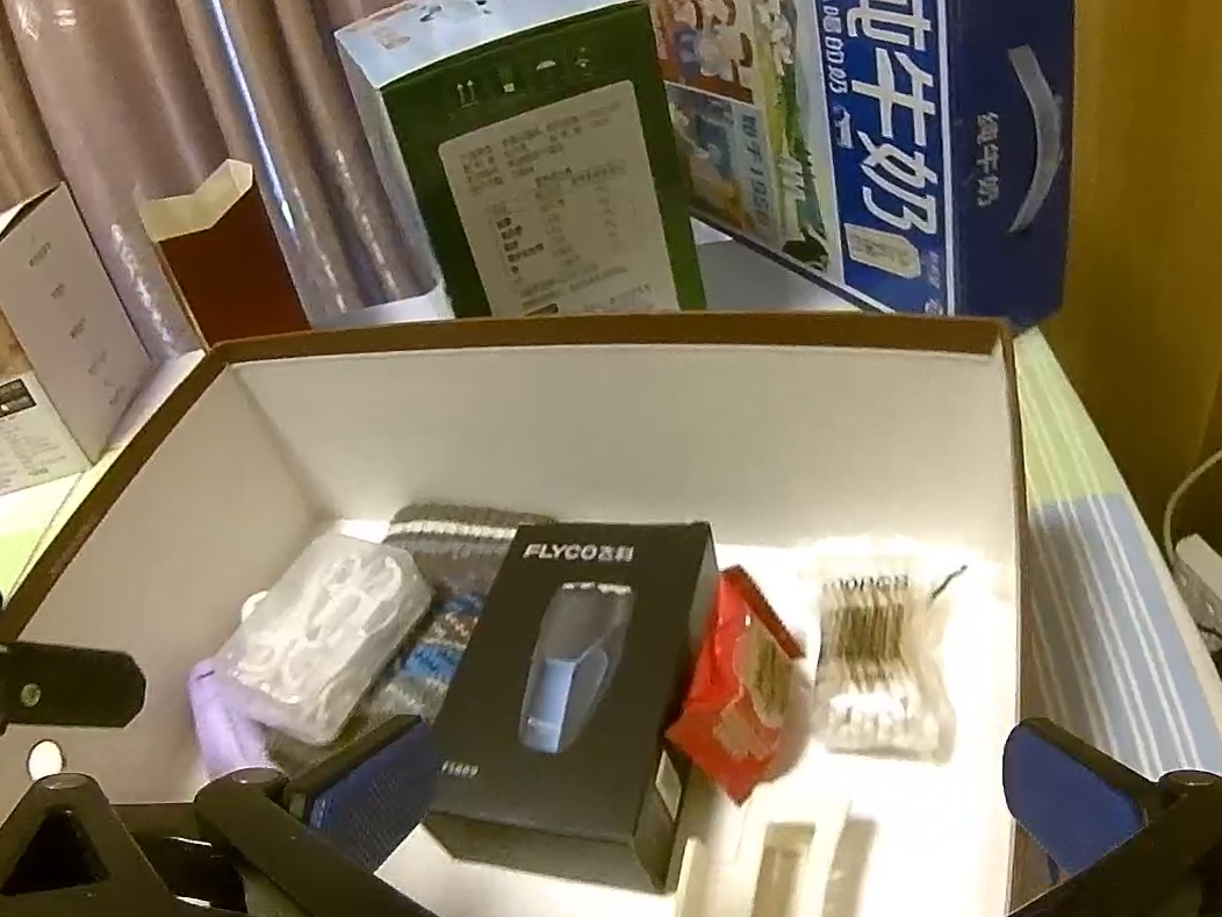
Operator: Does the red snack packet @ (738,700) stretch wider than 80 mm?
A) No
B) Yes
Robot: A)
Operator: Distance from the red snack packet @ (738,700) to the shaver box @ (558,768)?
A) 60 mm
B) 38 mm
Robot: A)
